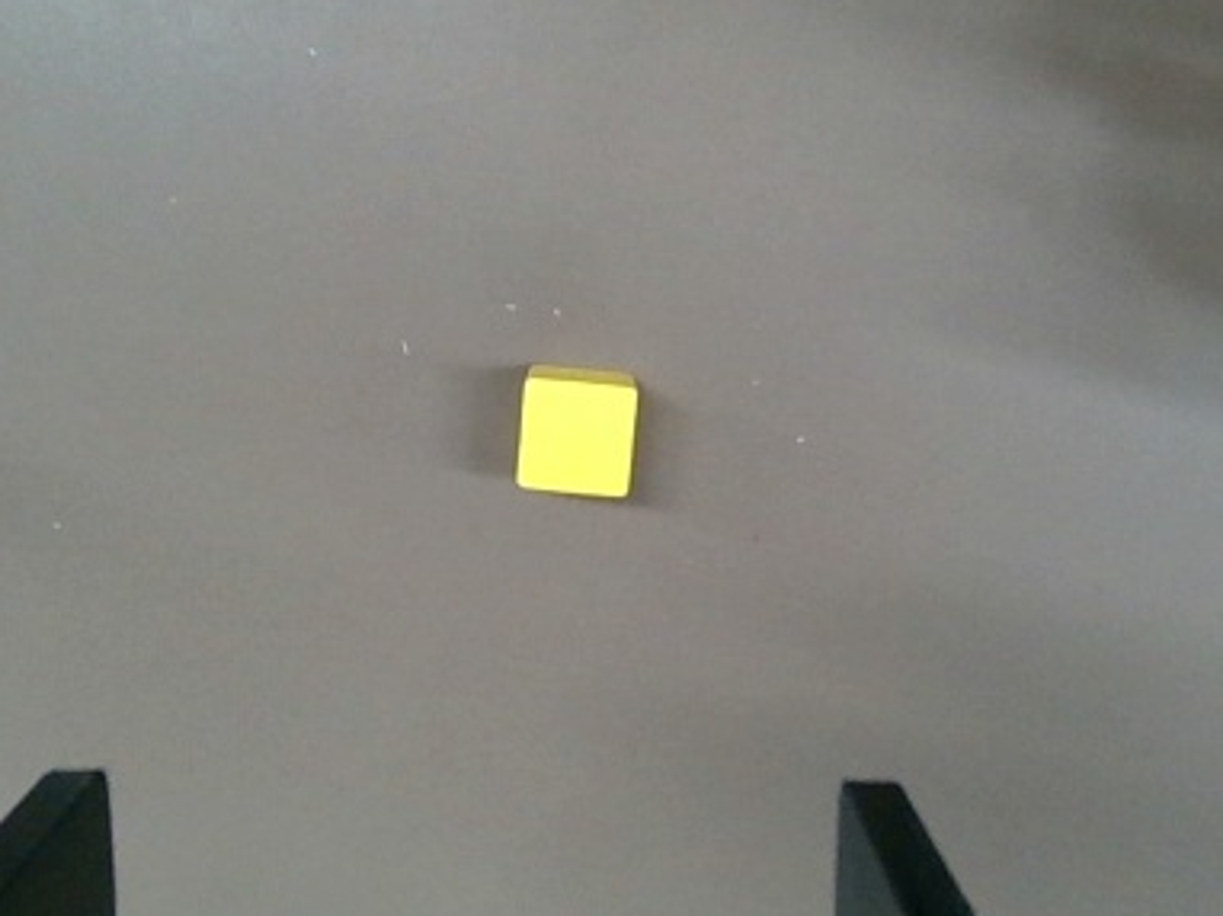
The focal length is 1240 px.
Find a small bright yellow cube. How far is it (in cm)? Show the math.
Location: (577, 433)
Edge pixels: (572, 494), (583, 370)
Size in the image = sqrt((583 - 572)^2 + (494 - 370)^2) = 124 px
True size ≈ 5.5 cm
Distance = focal length * true size / size in the image = 1240 * 5.5 / 124 = 55.0 cm
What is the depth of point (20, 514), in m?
0.604
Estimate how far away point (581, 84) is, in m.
0.573
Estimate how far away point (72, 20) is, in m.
0.575
